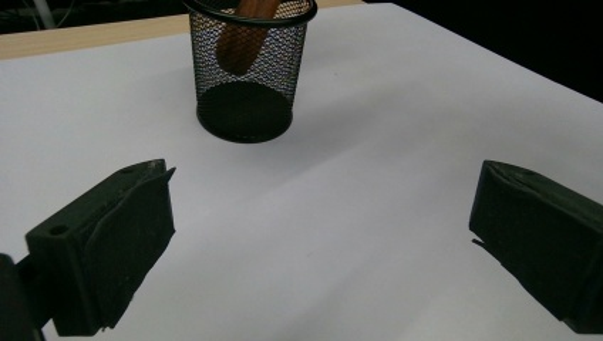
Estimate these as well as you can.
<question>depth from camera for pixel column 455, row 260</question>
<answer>roughly 8.0 inches</answer>
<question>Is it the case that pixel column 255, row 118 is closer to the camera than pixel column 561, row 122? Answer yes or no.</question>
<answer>yes</answer>
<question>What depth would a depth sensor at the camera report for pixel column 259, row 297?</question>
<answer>roughly 6.6 inches</answer>
